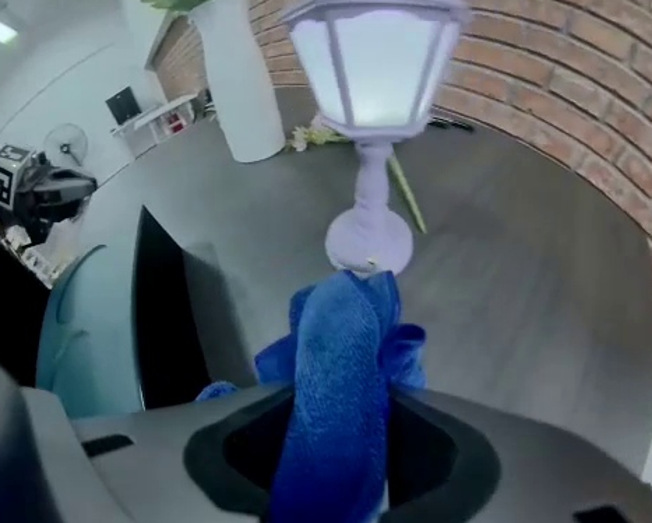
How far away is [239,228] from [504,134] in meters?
0.521

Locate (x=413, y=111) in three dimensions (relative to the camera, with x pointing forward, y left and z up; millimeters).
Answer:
(79, -38, 67)

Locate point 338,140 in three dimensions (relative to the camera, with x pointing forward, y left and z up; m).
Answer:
(0.315, -0.018, 0.193)

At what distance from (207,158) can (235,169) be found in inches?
4.73

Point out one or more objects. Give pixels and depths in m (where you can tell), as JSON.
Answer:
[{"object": "cloth", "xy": [341, 395], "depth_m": 0.067}, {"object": "box", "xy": [87, 327]}]

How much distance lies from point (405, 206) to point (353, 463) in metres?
0.220

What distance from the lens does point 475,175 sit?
23.9cm

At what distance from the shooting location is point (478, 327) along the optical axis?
13.1 cm

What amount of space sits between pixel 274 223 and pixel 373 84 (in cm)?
17.6

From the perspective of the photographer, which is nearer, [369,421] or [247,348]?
[369,421]

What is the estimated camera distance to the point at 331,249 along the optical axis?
0.602 feet

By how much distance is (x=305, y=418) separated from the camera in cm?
6.5

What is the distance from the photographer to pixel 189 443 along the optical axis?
1.42 inches

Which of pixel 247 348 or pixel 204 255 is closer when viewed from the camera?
pixel 247 348

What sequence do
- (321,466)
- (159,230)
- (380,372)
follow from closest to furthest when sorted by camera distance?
(321,466)
(380,372)
(159,230)

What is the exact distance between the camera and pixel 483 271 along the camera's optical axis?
0.515 feet

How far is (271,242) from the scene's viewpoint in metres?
0.210

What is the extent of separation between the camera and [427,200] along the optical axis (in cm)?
21.7
